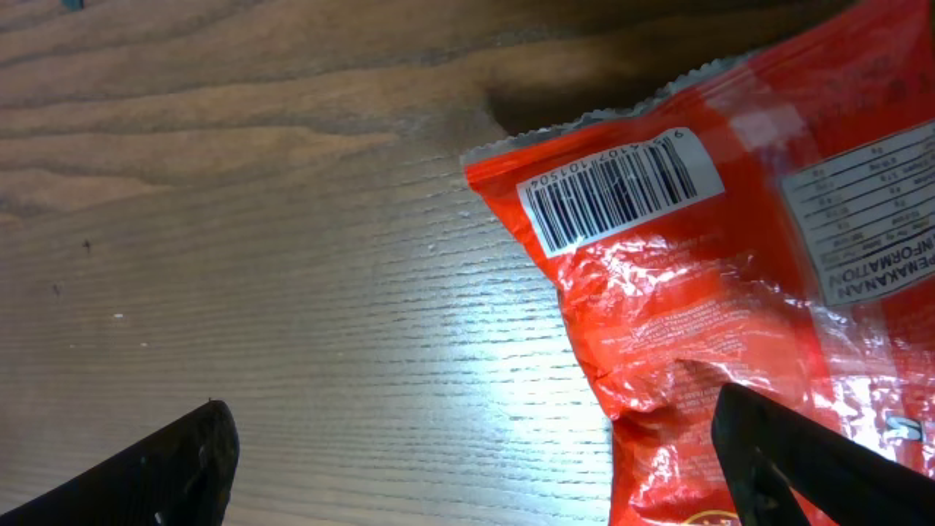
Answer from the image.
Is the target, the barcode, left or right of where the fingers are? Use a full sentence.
To reach the barcode, the hand has to go right.
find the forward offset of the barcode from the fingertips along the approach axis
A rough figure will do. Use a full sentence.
Measured along the approach axis, the fingertips are short of the barcode by 4 cm.
